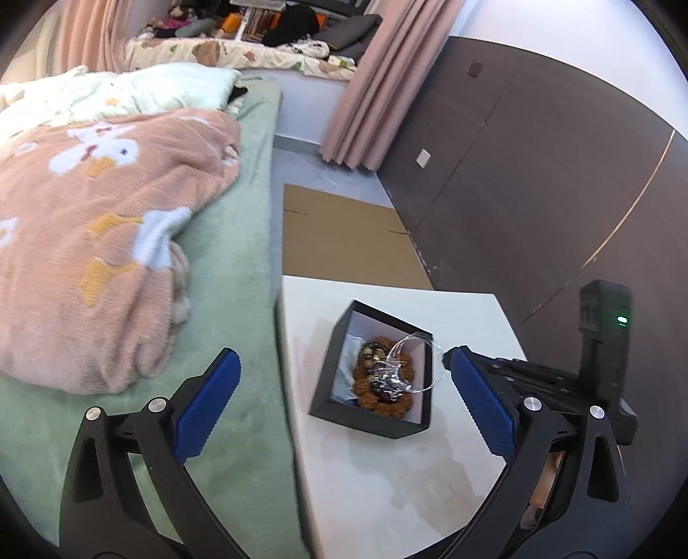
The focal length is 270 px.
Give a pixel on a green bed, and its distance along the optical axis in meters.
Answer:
[241, 301], 0.296 meters

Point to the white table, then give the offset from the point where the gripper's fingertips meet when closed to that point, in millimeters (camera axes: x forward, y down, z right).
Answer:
(387, 482), offset (79, 178, 45)

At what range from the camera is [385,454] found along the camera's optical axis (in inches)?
9.10

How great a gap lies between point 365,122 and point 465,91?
2.080 feet

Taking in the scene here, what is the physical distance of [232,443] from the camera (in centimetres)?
19.0

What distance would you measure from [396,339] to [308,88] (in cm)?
160.2

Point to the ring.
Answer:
[421, 336]

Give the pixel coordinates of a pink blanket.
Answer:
[99,241]

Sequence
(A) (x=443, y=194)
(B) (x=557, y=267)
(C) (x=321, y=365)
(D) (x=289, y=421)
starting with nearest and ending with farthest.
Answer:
(D) (x=289, y=421)
(C) (x=321, y=365)
(B) (x=557, y=267)
(A) (x=443, y=194)

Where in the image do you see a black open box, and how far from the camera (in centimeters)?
(370,415), 20.8 centimeters

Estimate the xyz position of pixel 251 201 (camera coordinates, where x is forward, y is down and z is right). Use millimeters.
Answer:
(434, -131, -163)

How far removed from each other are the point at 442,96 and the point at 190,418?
1.672 m

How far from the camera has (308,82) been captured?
1.282 m

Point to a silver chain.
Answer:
[387, 381]

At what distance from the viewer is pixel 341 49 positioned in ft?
4.137

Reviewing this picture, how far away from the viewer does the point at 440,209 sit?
1.205 meters

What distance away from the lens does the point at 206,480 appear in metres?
0.155

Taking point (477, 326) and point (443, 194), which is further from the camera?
point (443, 194)

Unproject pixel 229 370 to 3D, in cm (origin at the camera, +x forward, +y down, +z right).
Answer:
(9.9, 4.0, -4.8)

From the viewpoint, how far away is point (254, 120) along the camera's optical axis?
68.6cm

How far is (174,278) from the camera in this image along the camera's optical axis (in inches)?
9.52

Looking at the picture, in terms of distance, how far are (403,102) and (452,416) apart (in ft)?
5.460

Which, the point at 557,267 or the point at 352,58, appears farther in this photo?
the point at 352,58
